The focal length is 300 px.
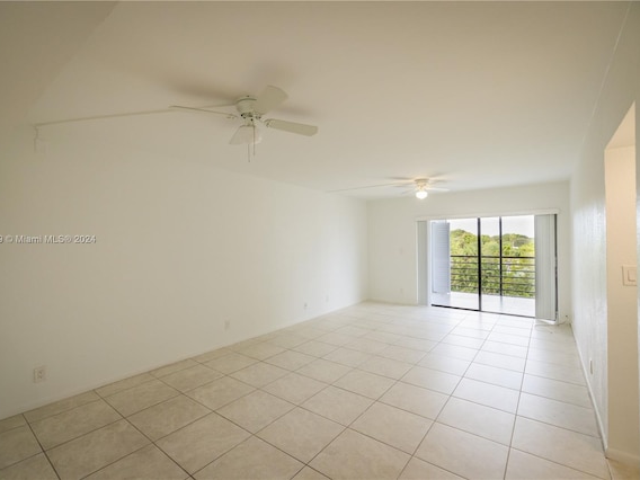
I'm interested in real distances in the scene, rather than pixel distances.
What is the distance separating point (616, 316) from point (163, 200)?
4035 millimetres

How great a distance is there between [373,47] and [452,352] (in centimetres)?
358

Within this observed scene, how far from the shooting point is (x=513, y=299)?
23.5 ft

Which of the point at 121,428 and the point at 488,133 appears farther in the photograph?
the point at 488,133

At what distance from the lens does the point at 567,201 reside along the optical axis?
5.09 metres

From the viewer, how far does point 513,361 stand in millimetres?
3532

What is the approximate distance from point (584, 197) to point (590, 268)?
82 centimetres

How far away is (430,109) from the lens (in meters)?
2.28

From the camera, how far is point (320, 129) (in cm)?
261

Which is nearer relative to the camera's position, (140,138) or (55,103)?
(55,103)

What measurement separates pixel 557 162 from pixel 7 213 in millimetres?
5798

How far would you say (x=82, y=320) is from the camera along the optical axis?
279 centimetres

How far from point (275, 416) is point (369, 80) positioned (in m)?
2.57

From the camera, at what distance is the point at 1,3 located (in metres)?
0.94

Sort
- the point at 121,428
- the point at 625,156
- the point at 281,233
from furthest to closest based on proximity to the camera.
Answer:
1. the point at 281,233
2. the point at 121,428
3. the point at 625,156

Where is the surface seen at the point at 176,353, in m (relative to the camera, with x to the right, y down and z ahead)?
(-1.71, 1.34, 3.49)

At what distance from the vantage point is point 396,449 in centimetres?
204

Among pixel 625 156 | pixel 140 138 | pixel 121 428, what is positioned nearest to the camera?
pixel 625 156

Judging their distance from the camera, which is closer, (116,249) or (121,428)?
(121,428)

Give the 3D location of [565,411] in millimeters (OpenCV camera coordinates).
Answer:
(1988, 1399, 2500)

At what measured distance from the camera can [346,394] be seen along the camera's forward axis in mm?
2777

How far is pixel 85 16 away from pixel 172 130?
5.37 ft

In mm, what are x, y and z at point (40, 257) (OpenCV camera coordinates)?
(-2464, 154, 2562)
